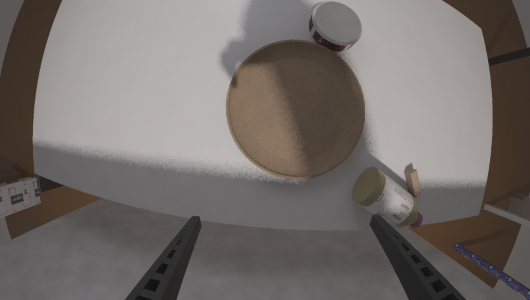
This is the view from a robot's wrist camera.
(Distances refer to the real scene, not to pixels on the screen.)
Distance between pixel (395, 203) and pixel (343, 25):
28.0 cm
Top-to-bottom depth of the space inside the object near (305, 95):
1.3 cm
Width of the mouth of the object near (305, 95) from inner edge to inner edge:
20.5 cm
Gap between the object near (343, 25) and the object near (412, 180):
23.8 cm
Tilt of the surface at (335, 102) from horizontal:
0°
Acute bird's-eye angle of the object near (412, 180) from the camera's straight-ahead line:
22°
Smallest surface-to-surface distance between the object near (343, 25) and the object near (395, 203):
19.0 cm
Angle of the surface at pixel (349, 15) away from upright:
90°
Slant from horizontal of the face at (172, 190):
0°
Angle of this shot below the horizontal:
85°
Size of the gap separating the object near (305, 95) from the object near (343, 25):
0.5 cm
